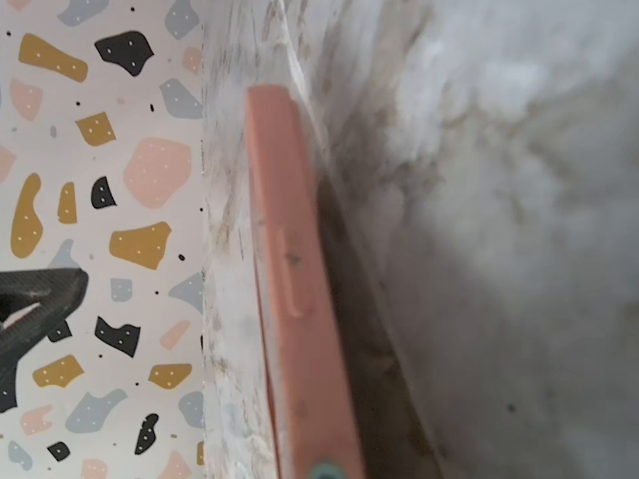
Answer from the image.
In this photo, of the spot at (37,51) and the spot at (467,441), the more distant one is the spot at (37,51).
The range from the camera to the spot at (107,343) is 39.2 centimetres.
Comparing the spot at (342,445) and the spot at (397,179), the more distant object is the spot at (397,179).
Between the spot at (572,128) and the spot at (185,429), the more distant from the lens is the spot at (185,429).
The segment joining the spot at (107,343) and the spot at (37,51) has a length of 23.5 centimetres.
